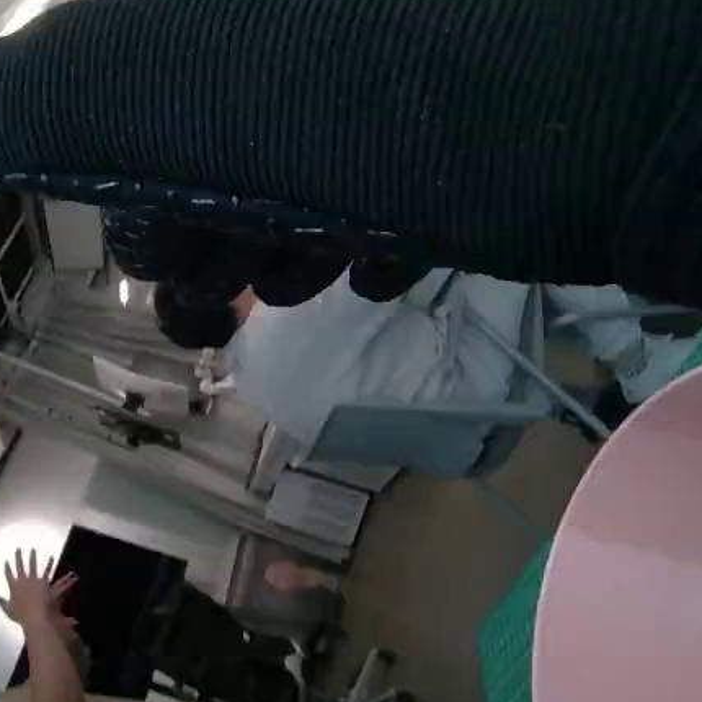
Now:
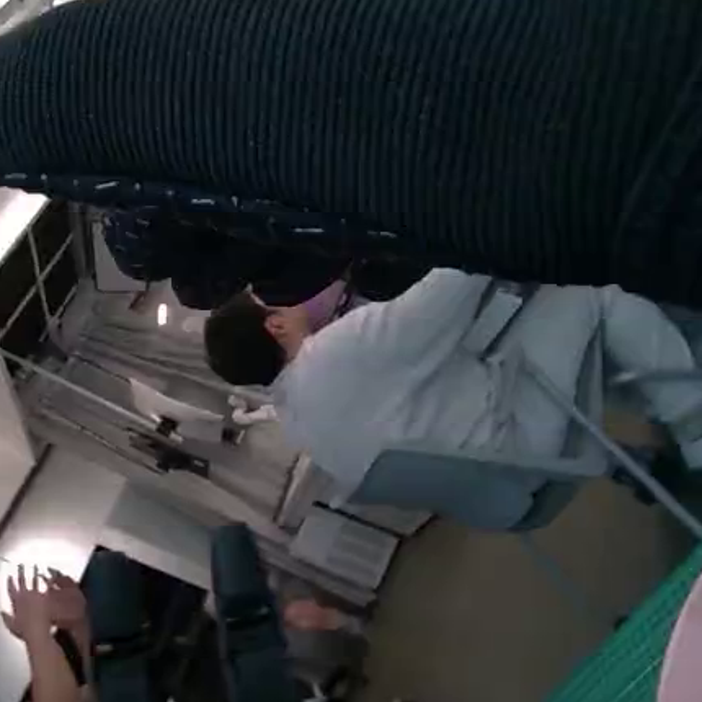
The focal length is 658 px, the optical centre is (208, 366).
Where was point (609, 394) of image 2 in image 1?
[551, 337]
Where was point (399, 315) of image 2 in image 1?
hidden
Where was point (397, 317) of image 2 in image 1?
hidden
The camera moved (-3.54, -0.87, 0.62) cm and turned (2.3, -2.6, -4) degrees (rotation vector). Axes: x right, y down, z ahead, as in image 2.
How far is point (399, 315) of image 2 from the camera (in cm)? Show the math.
Same point in image 1: hidden, so can't triangulate
Depth: about 128.4 cm
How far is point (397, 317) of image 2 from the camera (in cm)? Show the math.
Same point in image 1: hidden, so can't triangulate
Depth: about 128.5 cm
